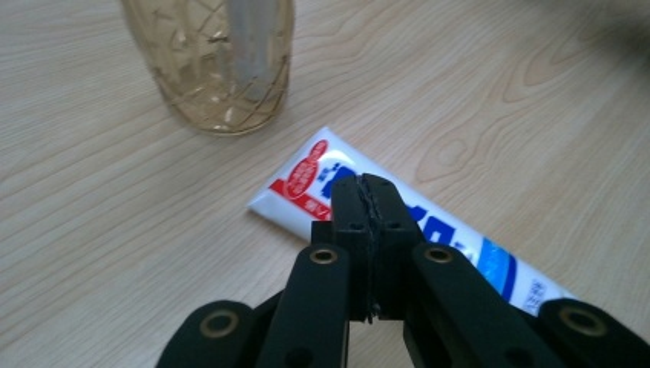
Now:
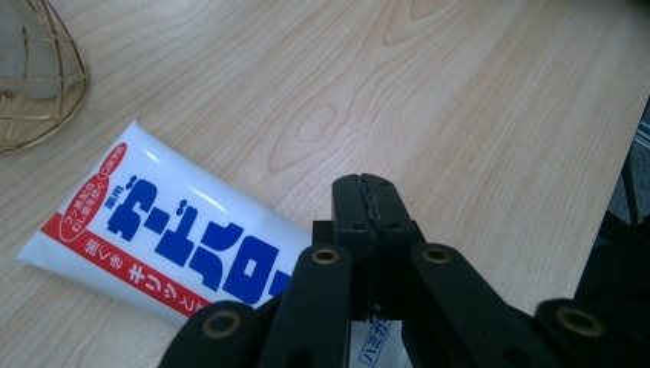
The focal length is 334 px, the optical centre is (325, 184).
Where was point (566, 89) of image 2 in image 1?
out of view
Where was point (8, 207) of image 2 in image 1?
[232, 171]
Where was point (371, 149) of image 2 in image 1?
[494, 179]
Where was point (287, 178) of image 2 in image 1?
[430, 189]
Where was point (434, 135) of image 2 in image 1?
[545, 178]
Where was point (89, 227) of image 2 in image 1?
[307, 192]
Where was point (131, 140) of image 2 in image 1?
[329, 138]
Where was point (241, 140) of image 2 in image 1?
[395, 154]
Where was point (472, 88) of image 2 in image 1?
[576, 146]
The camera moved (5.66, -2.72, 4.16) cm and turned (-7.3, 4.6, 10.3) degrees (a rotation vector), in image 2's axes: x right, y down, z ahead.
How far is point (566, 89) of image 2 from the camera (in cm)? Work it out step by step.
Match in image 1: out of view, so can't triangulate
Depth by eye ≈ 18.3 cm
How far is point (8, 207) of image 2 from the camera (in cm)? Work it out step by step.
Match in image 1: (232, 171)
Lens distortion: small
With the camera's turn undone = (232, 171) rotated by (7.3, -4.6, -10.3) degrees = (197, 147)
Shift in x = 197 − 8 = 189 px
Pixels from centre = 197 − 325 = -128 px
Depth = (focal length × move right − pixels from centre × move ahead) ÷ shift = (334 × 5.66 − (-128) × 4.16) ÷ 189 = (1890.44 − (-532.48)) ÷ 189 = 2422.92 ÷ 189 = 12.8 cm
